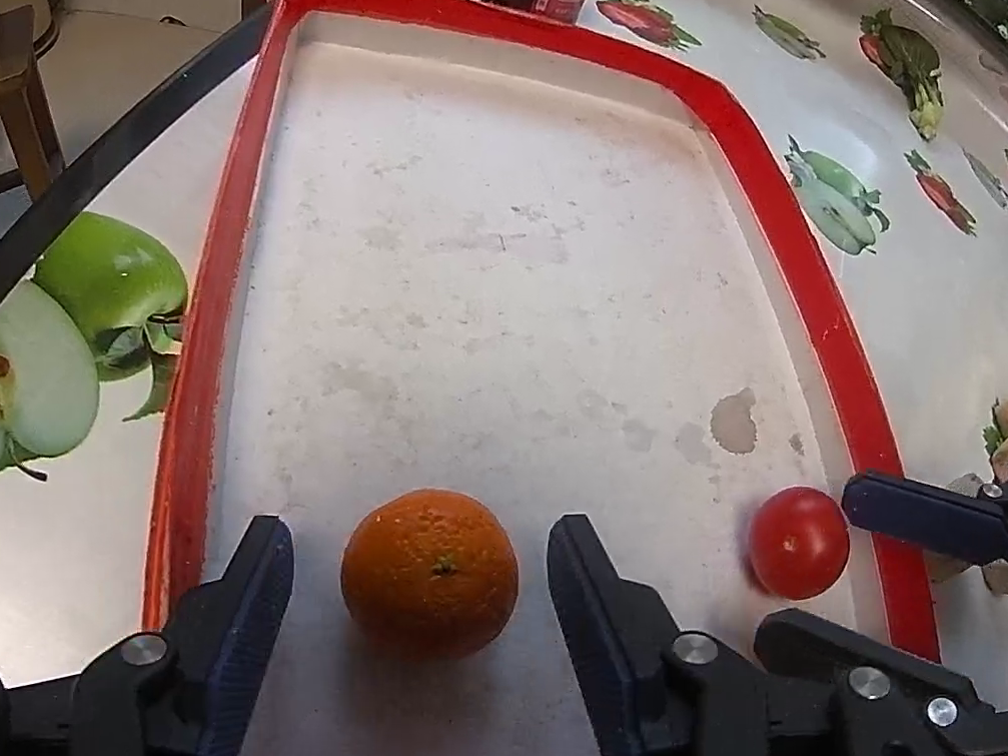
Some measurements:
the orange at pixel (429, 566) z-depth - 11.0 centimetres
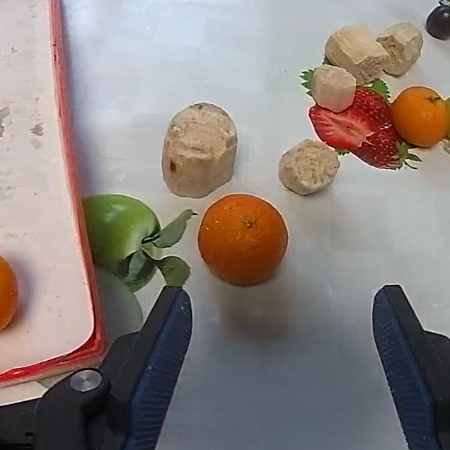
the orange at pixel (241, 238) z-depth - 16.4 centimetres
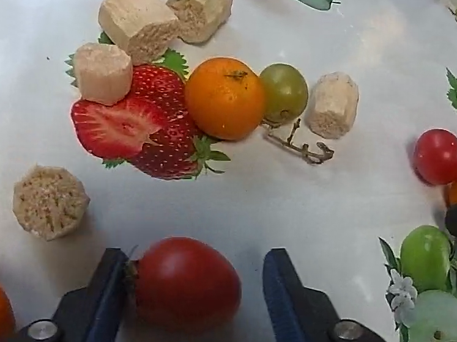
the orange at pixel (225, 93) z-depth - 14.5 centimetres
